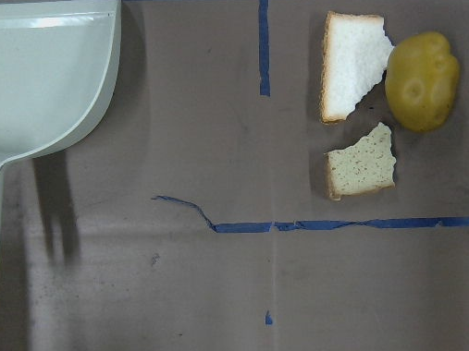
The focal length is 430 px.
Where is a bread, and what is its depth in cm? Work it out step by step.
Position in the image: (358, 47)
Opposite edges: (352, 110), (360, 15)
Apparent span = √((360 − 352)² + (110 − 15)²) = 95 px
True span ≈ 9.4 cm
Distance from the camera = focal length × true span ÷ apparent span = 430 × 9.4 ÷ 95 = 42.5 cm
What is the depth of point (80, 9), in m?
0.425
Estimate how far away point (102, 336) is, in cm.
44.4
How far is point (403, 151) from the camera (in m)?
0.444
